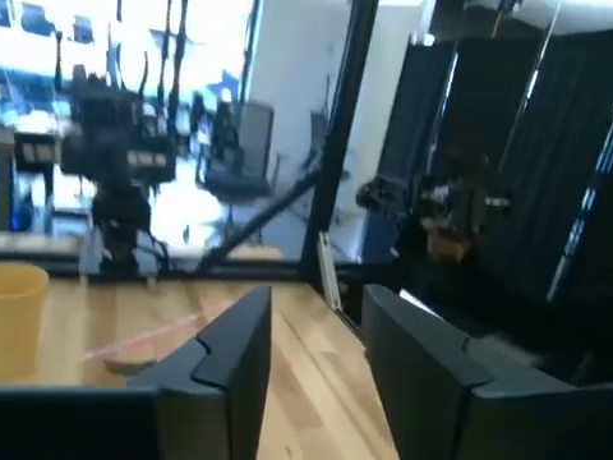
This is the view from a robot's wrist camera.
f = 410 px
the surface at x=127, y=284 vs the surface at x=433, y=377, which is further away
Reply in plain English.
It's the surface at x=127, y=284.
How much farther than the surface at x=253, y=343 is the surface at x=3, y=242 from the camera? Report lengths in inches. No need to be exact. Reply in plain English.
That's about 25 in.
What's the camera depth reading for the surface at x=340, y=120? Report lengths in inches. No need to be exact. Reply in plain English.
30 in, roughly.
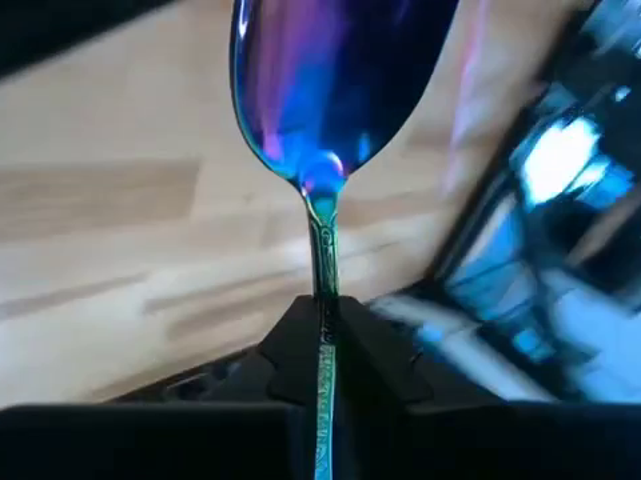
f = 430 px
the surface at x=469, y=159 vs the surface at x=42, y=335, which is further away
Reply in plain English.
It's the surface at x=469, y=159.
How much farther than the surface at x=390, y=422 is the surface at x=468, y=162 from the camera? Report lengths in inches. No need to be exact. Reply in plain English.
That's about 19 in.
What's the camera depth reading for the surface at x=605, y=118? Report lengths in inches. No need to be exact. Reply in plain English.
21 in, roughly.
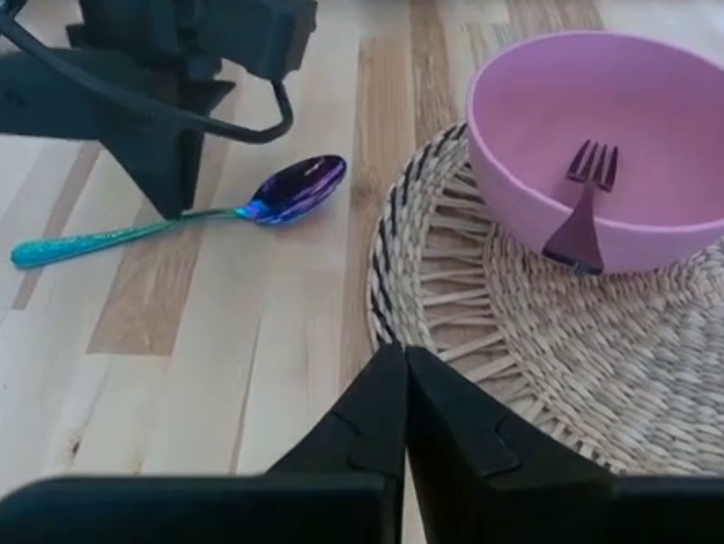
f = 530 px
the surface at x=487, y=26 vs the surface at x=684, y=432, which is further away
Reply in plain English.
It's the surface at x=487, y=26.
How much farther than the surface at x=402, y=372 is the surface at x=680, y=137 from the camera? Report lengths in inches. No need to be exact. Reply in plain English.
That's about 8 in.
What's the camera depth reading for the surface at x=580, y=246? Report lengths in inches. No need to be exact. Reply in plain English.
9 in, roughly.
